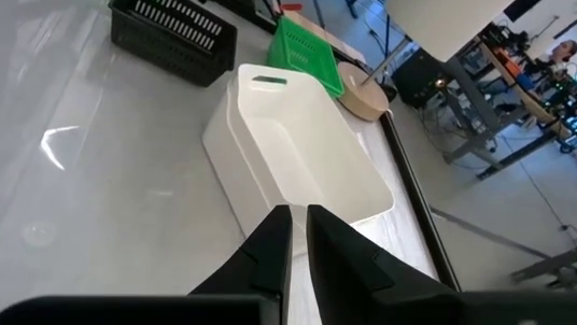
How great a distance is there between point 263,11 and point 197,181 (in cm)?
44.4

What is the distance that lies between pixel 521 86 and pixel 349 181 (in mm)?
3497

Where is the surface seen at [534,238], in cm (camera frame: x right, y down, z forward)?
(246.6, 76.2, 358.9)

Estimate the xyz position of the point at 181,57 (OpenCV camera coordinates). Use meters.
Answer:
(-0.133, -0.131, 0.432)

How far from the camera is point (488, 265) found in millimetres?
2680

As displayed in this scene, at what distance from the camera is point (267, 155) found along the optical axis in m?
0.456

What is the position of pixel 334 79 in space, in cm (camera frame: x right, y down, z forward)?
(7.7, -14.2, 60.4)

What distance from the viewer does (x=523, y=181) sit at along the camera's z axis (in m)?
4.391

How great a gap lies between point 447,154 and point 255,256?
380.2 cm

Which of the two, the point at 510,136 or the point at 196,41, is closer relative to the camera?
the point at 196,41

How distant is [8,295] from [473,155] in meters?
4.272

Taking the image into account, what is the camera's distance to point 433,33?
1.939ft

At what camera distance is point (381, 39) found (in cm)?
449.2

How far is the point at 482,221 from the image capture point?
311.2 cm

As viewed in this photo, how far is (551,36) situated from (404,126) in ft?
6.300

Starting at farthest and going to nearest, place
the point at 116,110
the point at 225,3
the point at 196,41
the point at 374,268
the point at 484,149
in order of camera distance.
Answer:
the point at 484,149
the point at 225,3
the point at 196,41
the point at 116,110
the point at 374,268

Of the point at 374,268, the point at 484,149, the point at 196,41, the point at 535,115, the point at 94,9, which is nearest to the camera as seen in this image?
the point at 374,268

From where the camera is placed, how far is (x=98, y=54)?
1.292ft

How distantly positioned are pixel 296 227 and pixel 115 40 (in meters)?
0.309

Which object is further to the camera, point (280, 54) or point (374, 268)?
point (280, 54)

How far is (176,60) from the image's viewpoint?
434mm

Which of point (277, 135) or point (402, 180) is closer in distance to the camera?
point (277, 135)

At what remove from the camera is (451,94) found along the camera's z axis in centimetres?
364.3
